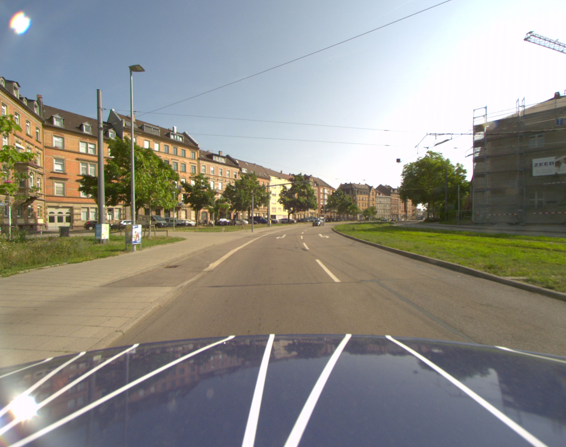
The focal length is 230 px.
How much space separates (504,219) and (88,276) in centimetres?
3966

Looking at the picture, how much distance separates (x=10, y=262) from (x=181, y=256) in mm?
5189

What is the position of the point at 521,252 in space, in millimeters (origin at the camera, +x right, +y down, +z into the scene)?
(9487, 1146, 9567)

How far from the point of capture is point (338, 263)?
27.4ft

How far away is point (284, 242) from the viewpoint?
52.5 feet

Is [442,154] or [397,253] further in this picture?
[442,154]

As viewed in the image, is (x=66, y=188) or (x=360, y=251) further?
(x=66, y=188)

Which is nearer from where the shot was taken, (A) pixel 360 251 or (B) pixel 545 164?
(A) pixel 360 251

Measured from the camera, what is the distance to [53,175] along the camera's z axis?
3253 centimetres

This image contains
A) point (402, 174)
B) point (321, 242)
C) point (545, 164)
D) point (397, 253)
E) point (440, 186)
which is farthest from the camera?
point (402, 174)

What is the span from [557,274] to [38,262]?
48.8ft

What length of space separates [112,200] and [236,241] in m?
19.0

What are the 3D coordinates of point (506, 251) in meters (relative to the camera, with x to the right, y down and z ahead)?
(9.22, 1.15, 9.89)

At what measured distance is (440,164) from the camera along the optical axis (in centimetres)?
5199

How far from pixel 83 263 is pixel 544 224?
136 feet

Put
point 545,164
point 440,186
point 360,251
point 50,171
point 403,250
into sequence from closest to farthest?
point 403,250, point 360,251, point 545,164, point 50,171, point 440,186

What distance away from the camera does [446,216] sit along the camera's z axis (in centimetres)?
3956

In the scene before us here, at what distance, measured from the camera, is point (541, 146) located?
2601 centimetres

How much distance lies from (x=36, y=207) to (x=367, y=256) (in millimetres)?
42885

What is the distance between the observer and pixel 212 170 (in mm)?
59665

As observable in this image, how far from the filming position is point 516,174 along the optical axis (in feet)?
92.1

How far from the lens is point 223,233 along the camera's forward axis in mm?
24174

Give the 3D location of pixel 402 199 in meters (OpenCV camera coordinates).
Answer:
(30.71, -6.24, 60.24)
